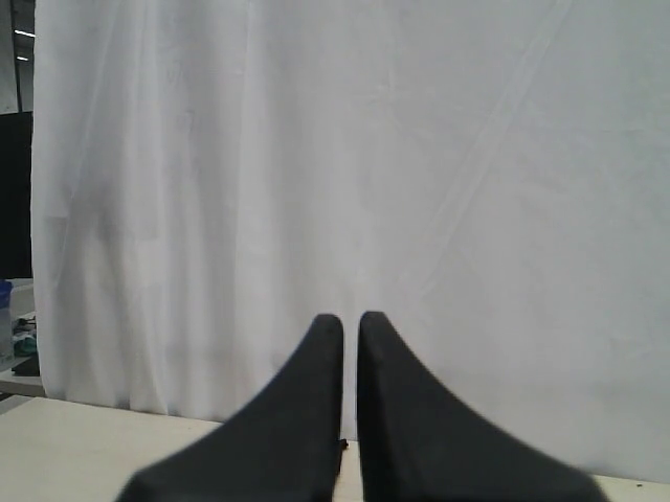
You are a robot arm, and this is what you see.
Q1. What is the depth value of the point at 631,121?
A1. Roughly 61 centimetres.

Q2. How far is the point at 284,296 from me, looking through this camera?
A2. About 78 centimetres.

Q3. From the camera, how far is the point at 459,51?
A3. I'd estimate 66 centimetres.

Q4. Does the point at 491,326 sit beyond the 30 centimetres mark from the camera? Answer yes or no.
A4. Yes

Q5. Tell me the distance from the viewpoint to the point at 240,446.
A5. 6 centimetres or so.

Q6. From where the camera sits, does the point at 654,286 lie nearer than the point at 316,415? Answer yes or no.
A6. No

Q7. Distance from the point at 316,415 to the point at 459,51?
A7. I'd say 66 centimetres.

